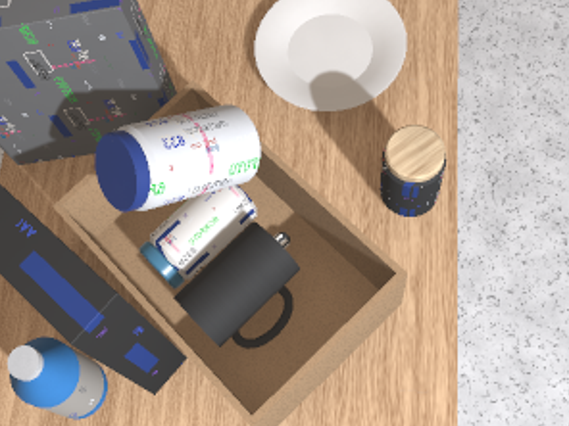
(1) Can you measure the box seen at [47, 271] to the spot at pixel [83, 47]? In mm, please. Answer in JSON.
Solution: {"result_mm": 239}
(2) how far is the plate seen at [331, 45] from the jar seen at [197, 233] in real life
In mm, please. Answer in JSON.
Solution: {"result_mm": 299}
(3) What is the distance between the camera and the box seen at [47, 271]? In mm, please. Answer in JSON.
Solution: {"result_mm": 652}
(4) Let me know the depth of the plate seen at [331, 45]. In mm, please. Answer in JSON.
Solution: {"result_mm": 1021}
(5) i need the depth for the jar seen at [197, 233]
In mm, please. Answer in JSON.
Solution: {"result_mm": 890}
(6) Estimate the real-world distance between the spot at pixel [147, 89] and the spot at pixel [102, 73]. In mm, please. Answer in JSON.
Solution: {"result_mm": 58}
